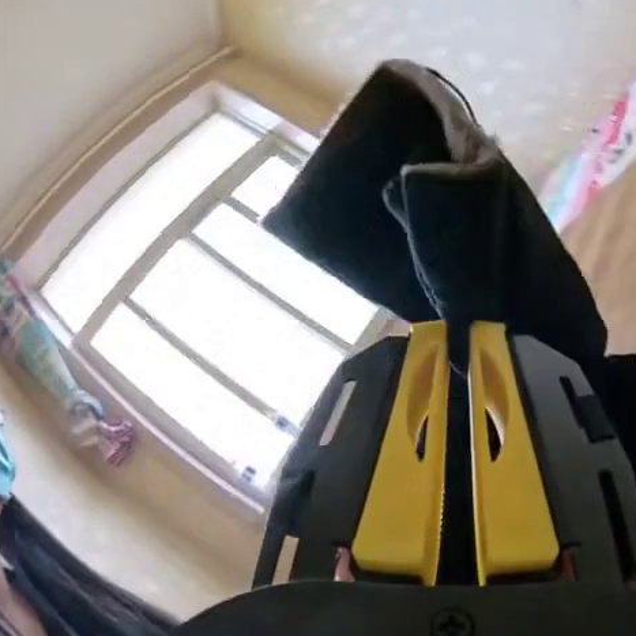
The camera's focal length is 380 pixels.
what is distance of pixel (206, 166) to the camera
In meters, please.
2.3 m
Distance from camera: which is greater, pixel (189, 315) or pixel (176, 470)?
pixel (189, 315)
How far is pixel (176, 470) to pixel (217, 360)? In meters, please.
0.6 m
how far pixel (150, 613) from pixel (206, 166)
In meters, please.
2.3 m
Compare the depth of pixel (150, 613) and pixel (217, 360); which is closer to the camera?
pixel (150, 613)
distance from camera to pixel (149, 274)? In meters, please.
2.1 m
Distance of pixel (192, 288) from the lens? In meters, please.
2.1 m
